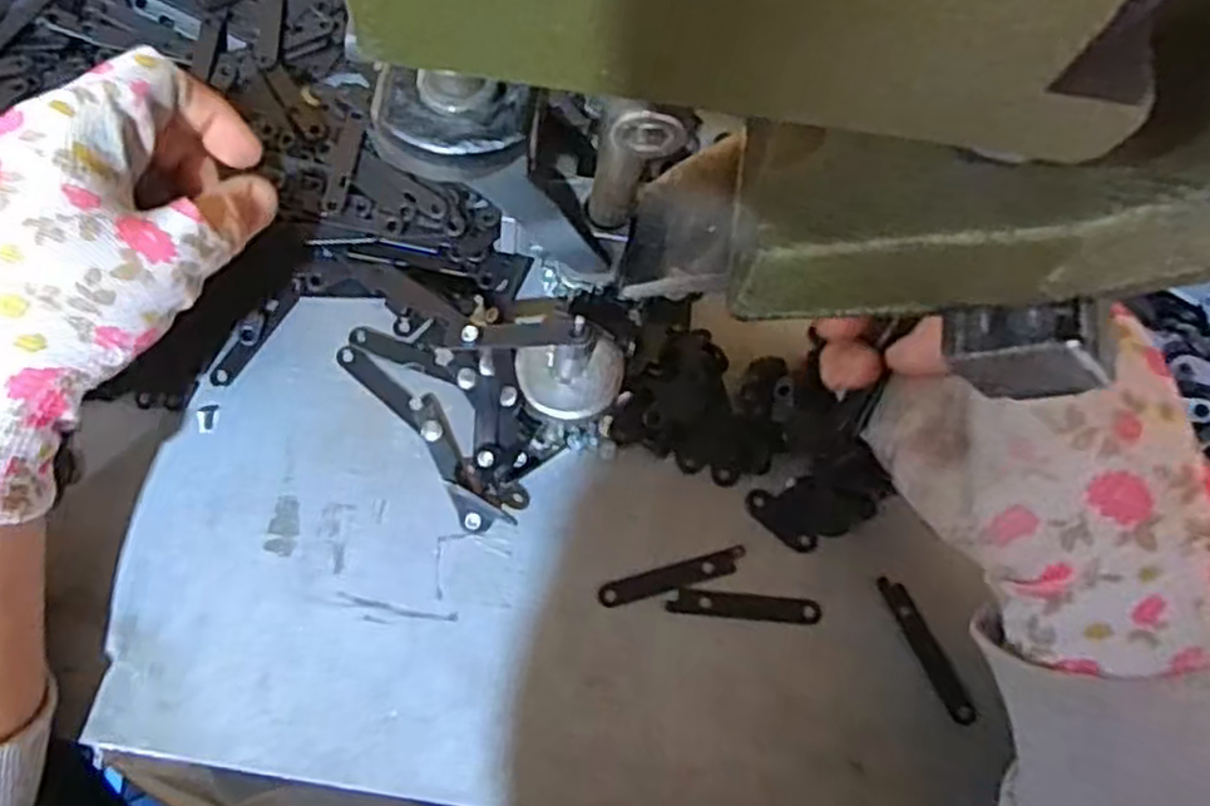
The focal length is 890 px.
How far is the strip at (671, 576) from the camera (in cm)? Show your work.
Opposite edges: (597, 599), (744, 555)
Physical span ≈ 5.5 cm
Span in pixels = √((744 - 597)² + (599 - 555)²) = 153 px
Depth = focal length × physical span / span in pixels = 890 × 5.5 / 153 = 32.0 cm
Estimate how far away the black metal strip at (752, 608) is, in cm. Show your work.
Opposite edges: (667, 599), (822, 614)
Physical span ≈ 5.5 cm
Span in pixels = √((822 - 667)² + (614 - 599)²) = 156 px
Depth = focal length × physical span / span in pixels = 890 × 5.5 / 156 = 31.4 cm
